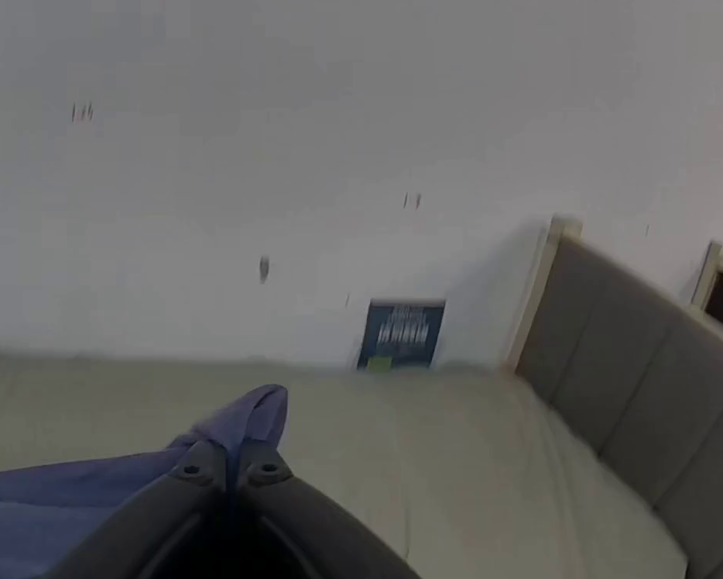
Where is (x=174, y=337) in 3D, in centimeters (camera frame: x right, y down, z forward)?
(-36.3, 9.9, 80.7)

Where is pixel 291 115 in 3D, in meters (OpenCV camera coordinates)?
(-0.109, -0.294, 0.701)

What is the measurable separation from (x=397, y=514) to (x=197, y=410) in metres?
0.358

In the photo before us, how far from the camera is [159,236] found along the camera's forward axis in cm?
71.8

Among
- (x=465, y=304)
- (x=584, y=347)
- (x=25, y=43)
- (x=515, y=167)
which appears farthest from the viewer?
(x=465, y=304)

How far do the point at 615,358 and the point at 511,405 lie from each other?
219 mm

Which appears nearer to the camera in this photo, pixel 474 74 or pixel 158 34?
pixel 158 34

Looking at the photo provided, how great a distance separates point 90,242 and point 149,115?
259mm

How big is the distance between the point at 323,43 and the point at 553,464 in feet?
2.572

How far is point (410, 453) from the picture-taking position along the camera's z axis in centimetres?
66.4

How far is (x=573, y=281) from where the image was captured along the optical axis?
2.662ft

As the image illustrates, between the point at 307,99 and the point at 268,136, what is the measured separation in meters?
0.093

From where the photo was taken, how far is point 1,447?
0.455m

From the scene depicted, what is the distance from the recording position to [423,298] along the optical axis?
0.930m

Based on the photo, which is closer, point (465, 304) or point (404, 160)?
point (404, 160)

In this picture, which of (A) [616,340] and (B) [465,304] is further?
(B) [465,304]

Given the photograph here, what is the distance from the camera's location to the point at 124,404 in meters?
0.631

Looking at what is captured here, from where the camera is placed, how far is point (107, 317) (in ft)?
2.459

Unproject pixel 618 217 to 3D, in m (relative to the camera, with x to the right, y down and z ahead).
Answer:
(0.660, -0.164, 1.010)

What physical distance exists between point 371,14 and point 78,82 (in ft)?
1.694

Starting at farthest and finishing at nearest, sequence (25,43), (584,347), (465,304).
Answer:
(465,304)
(584,347)
(25,43)

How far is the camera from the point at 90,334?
752mm

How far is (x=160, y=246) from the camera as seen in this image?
726 millimetres
